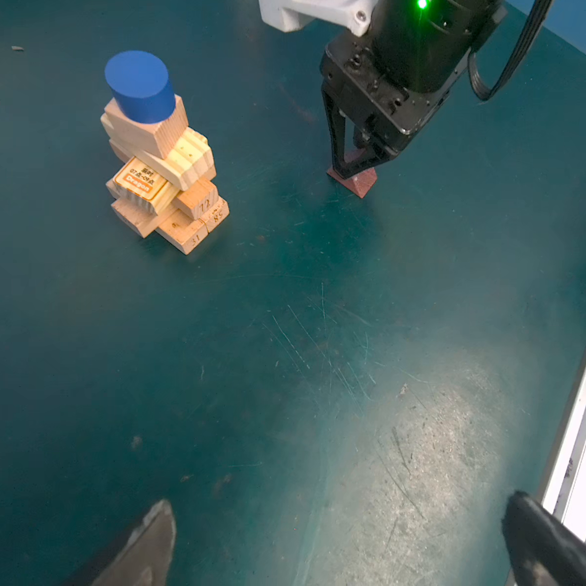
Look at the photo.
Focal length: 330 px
[request] Side of the dark red cube at (357, 183) with respect to the end effector: left or right?
[reply] Right.
[request] Robot, how far are your fingertips from the tower at (163, 169) (centimetres)? Roughly is fine. Don't use digits.
[reply] Twenty centimetres.
[request] Looking down the gripper's axis, how far ahead of the tips is the dark red cube at (357, 183) (centimetres)? Roughly is fine. Don't use digits.
[reply] Twenty-five centimetres.
[request] Along the gripper's own up/down axis, how far is the dark red cube at (357, 183) from the gripper's pointing line (centimetres)? Roughly is fine. Don't use digits.
[reply] Up: six centimetres.
